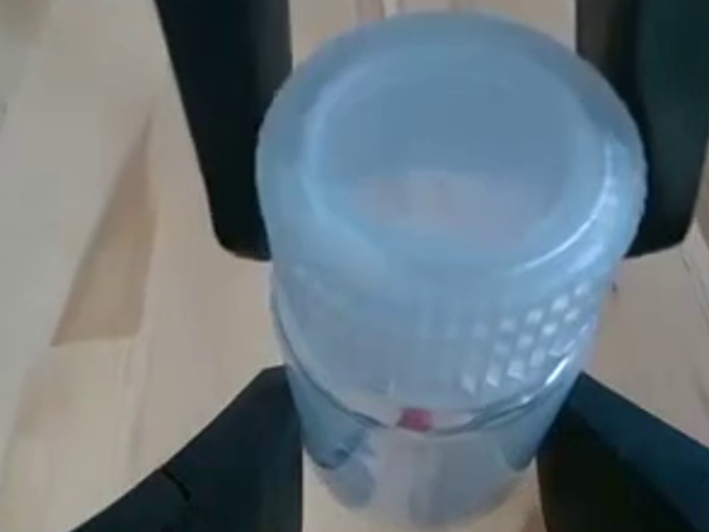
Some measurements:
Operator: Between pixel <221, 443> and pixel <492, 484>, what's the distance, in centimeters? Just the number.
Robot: 3.4
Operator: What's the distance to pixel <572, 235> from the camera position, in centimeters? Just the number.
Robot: 6.3
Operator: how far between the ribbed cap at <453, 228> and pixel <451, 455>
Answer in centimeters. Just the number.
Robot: 3.0
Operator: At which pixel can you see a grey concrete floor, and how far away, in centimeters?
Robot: Grey concrete floor not found.
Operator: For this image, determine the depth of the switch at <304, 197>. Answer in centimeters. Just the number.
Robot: Can't see any switch.
